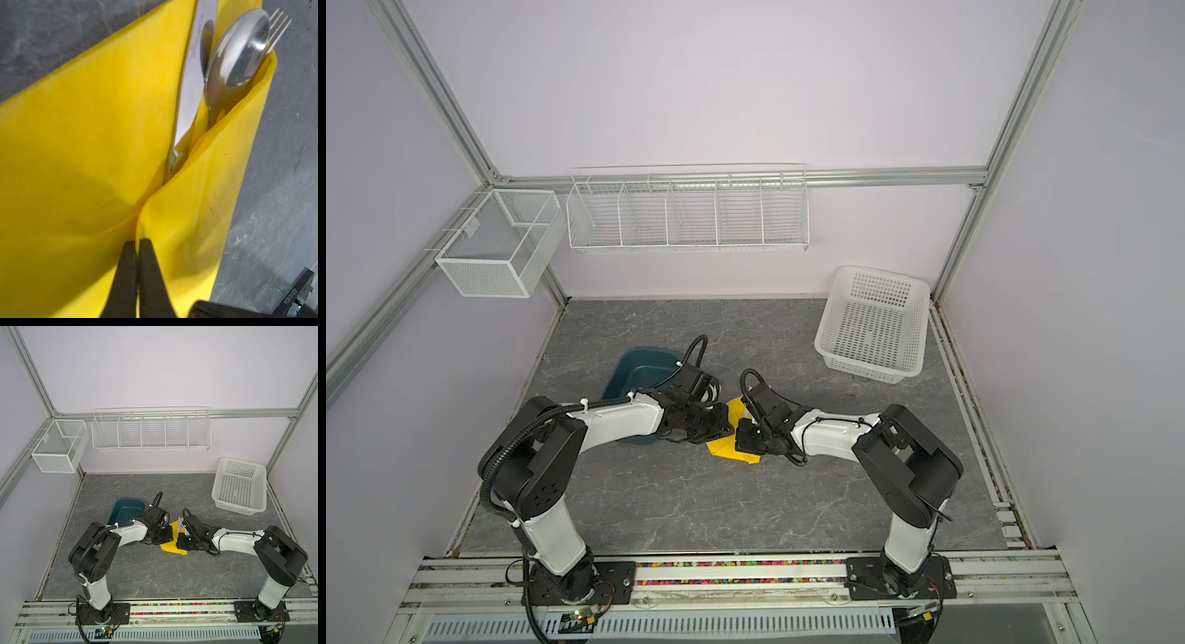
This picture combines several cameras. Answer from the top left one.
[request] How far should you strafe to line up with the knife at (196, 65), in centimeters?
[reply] 3.1 centimeters to the right.
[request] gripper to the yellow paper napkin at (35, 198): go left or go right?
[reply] Left.
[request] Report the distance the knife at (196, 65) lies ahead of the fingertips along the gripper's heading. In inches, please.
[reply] That'd be 1.4 inches.
